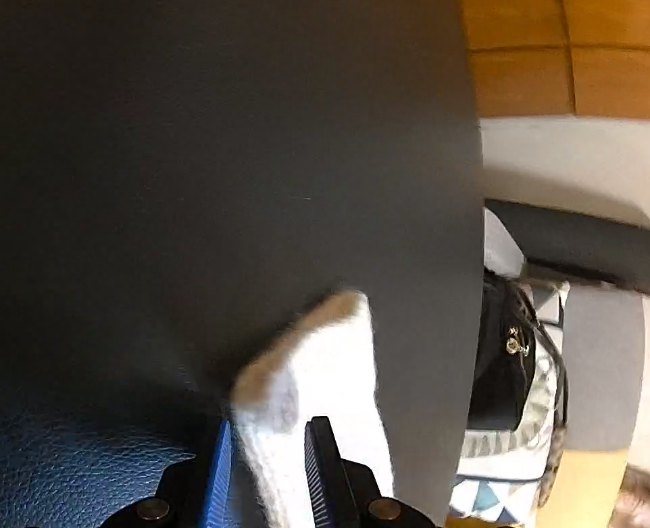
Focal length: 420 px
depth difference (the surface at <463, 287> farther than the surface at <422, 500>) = 6 cm
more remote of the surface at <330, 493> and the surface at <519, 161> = The surface at <519, 161>
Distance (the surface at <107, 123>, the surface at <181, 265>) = 4 cm
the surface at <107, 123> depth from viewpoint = 9 cm
